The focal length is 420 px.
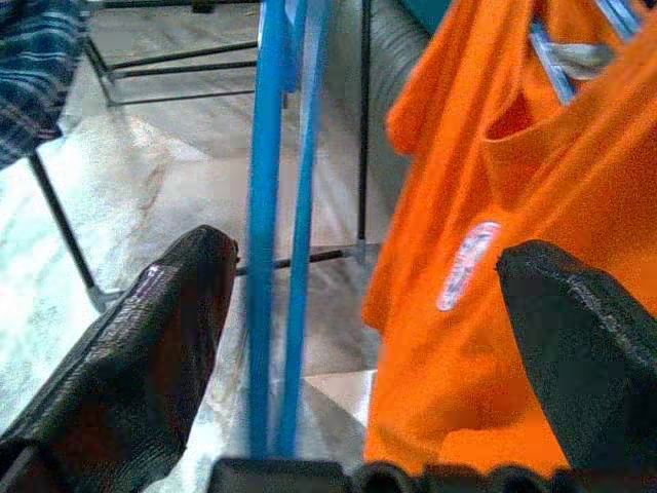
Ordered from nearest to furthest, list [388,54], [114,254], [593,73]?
[593,73], [388,54], [114,254]

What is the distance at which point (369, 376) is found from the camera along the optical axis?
769 millimetres

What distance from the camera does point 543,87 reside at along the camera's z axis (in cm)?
23.7

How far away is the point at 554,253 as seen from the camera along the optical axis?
88mm

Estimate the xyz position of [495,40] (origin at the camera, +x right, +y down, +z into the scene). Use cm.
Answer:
(10.5, -12.5, 26.2)

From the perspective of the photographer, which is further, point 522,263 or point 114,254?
point 114,254

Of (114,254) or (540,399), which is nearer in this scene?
(540,399)

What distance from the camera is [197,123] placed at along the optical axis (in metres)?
1.128

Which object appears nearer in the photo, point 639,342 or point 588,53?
point 639,342

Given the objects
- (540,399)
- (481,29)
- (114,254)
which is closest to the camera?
(540,399)

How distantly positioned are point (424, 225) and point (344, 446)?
1.641 ft

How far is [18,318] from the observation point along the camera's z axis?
791 mm

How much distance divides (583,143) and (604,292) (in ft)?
0.511

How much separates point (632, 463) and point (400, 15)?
769mm

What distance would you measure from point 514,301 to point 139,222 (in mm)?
958

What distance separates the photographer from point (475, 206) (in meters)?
0.303

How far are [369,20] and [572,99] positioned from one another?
50.4 cm

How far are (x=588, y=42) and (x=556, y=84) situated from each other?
0.077ft

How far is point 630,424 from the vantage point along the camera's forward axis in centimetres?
6.3

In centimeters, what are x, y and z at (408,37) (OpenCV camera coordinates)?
(13.2, -33.2, 68.6)

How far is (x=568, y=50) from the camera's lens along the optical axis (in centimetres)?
22.2

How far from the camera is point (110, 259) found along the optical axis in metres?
0.876

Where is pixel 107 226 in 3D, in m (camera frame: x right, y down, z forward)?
(-0.486, -0.030, 0.922)
